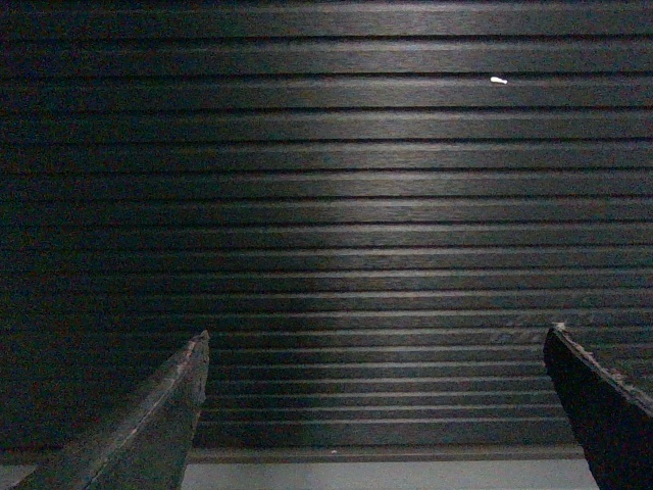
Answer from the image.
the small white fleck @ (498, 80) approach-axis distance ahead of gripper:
219mm
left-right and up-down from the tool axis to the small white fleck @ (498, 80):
96mm to the right, 33mm up
